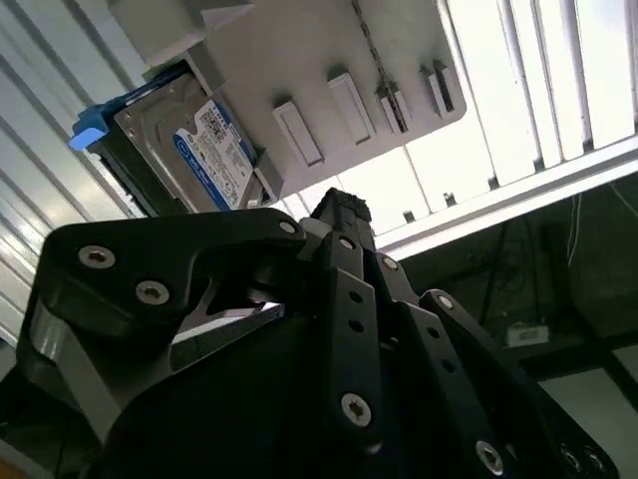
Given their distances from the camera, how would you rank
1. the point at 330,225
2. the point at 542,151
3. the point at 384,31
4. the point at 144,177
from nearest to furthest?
the point at 330,225
the point at 144,177
the point at 384,31
the point at 542,151

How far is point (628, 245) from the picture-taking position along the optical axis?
1313 millimetres

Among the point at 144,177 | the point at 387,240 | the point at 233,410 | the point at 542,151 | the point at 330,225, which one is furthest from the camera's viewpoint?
the point at 387,240

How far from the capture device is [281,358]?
0.252 feet

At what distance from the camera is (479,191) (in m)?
0.36

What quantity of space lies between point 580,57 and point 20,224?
1.686 feet

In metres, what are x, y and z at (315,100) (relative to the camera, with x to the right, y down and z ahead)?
(-0.001, -0.107, 0.307)

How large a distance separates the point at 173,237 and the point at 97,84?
29.6 cm

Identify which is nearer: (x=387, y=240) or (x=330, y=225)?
(x=330, y=225)

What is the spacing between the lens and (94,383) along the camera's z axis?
6.4 cm

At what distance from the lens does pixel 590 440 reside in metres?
0.09

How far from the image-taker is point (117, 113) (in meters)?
0.18

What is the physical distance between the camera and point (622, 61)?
0.29 m

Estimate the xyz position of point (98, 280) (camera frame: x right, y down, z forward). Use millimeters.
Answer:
(-37, 7, 67)

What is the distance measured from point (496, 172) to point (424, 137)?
0.07m

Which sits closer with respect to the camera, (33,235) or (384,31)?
(384,31)

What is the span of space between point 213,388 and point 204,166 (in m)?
0.19

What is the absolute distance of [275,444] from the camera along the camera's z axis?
0.06 metres

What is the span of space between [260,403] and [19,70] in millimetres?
367

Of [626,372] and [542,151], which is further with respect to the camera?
[626,372]

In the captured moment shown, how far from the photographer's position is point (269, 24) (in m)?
0.28

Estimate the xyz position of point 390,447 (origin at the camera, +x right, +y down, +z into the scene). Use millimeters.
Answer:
(12, 35, 66)

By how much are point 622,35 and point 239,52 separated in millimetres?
279
